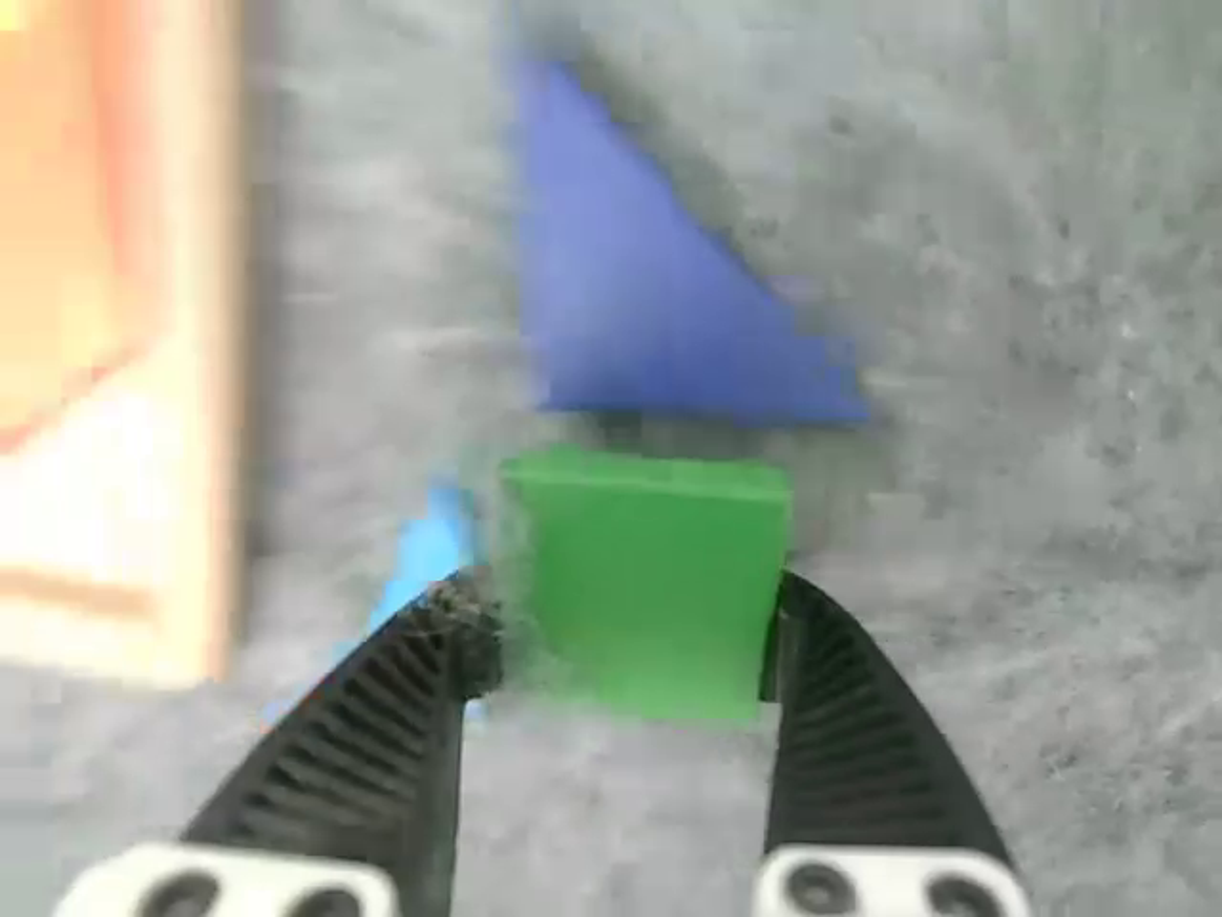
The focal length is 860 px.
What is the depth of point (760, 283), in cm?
12.5
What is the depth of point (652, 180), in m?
0.117
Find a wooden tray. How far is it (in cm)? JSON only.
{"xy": [121, 553], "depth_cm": 14.9}
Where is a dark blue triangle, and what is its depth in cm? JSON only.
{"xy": [646, 319], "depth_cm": 12.3}
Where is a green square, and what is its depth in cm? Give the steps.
Location: (655, 553)
Edge pixels: (627, 711), (650, 460)
Apparent size = sqrt((650 - 627)^2 + (711 - 460)^2) = 252 px
Physical size: about 3.6 cm
Distance from the camera = focal length * physical size / apparent size = 860 * 3.6 / 252 = 12.3 cm
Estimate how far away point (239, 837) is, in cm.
7.8
